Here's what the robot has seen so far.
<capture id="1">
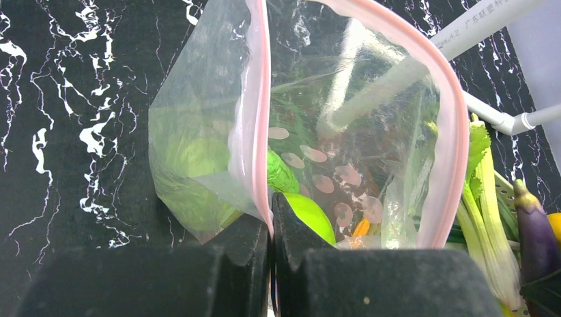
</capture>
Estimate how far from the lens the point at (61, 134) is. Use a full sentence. The photo places the point at (61, 134) at a depth of 331 millimeters.
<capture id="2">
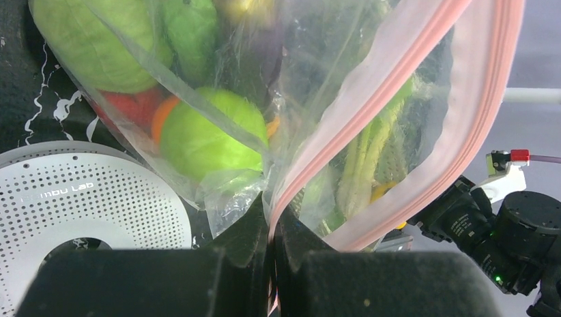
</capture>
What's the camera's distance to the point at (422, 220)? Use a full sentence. In camera coordinates, the point at (422, 220) has a depth of 425 millimeters.
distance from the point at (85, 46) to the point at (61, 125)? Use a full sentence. The distance from the point at (85, 46) to the point at (61, 125) is 91 millimeters.
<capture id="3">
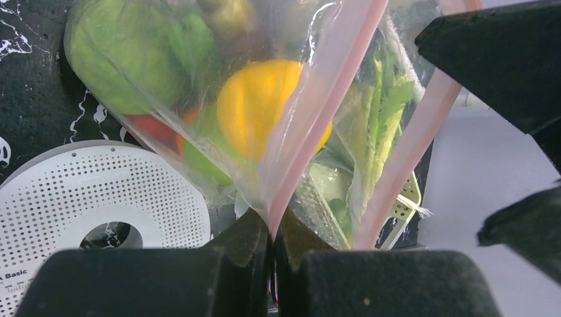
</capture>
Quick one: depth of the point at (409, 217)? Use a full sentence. From the lens, the point at (409, 217) is about 573 millimeters away.
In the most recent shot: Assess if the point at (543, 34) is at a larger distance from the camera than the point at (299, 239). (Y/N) Y.
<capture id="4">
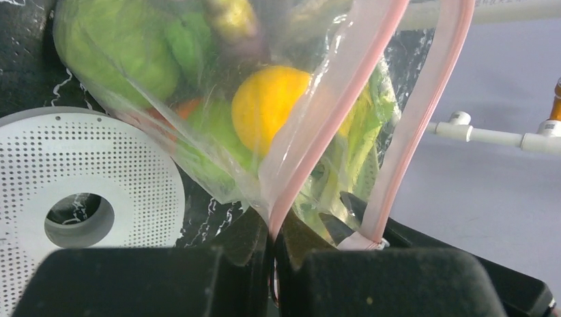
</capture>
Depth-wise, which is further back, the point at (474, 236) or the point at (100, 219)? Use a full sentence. From the camera's viewpoint, the farther of the point at (474, 236) and the point at (100, 219) is the point at (474, 236).
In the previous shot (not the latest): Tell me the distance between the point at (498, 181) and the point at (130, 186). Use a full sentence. Measured in 3D, the distance from the point at (498, 181) to the point at (130, 186) is 776 millimeters.
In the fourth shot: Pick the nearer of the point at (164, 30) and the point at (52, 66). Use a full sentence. Looking at the point at (164, 30) and the point at (52, 66), the camera sits closer to the point at (164, 30).
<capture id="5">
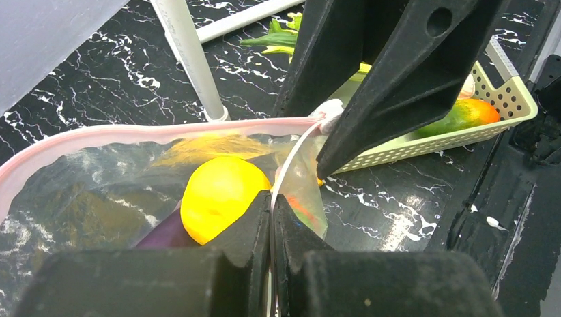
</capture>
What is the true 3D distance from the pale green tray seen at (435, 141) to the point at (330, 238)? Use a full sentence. Measured in 3D, the distance from the pale green tray seen at (435, 141) to the point at (330, 238) is 192 millimeters.
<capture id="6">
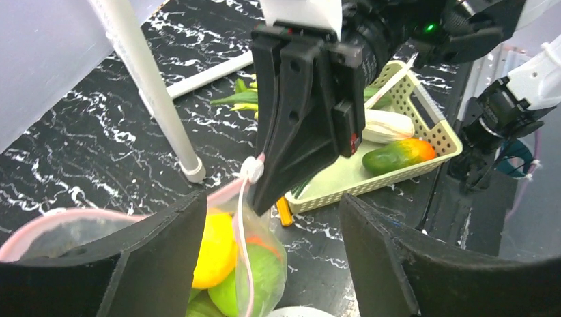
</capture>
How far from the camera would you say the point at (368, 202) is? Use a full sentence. The z-distance from the camera to the point at (368, 202) is 505 millimeters.
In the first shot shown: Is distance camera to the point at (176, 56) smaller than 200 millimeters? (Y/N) N.
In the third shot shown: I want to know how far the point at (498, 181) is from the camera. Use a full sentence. The distance from the camera to the point at (498, 181) is 692 millimeters.
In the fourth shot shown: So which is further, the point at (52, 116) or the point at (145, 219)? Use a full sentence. Comparing the point at (145, 219) and the point at (52, 116), the more distant object is the point at (145, 219).
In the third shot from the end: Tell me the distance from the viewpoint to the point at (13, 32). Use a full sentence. Judging by eye, the point at (13, 32) is 256 millimeters from the camera.
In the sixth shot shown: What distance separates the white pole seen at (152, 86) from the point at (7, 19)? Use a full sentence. As the crow flies, the white pole seen at (152, 86) to the point at (7, 19) is 384 millimeters.
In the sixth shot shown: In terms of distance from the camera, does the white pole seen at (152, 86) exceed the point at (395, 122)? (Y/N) N.
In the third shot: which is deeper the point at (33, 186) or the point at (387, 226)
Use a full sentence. Of the point at (33, 186) and the point at (387, 226), the more distant from the viewpoint is the point at (387, 226).
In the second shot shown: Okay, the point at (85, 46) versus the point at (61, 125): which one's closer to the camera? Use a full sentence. The point at (85, 46) and the point at (61, 125) differ in depth, and the closer of them is the point at (85, 46).
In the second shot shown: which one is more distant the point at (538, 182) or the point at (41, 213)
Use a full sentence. As for the point at (538, 182) and the point at (41, 213), the farther away is the point at (538, 182).
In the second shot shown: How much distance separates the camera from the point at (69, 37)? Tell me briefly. The scene depth at the point at (69, 37) is 219 millimeters.
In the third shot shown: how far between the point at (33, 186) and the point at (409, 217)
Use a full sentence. The estimated distance from the point at (409, 217) to the point at (33, 186) is 572 millimeters.
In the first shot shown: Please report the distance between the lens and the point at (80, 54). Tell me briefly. The point at (80, 54) is at a depth of 361 millimeters.
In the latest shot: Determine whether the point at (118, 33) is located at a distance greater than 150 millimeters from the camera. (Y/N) Y.
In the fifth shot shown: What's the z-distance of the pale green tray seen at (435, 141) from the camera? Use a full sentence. Looking through the camera, the pale green tray seen at (435, 141) is about 390 millimeters away.
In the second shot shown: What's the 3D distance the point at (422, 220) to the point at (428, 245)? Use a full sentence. From the point at (422, 220) to the point at (428, 245) it is 437 millimeters.
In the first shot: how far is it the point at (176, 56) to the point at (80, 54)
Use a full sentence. distance from the point at (176, 56) to the point at (80, 54) is roughly 115 millimeters
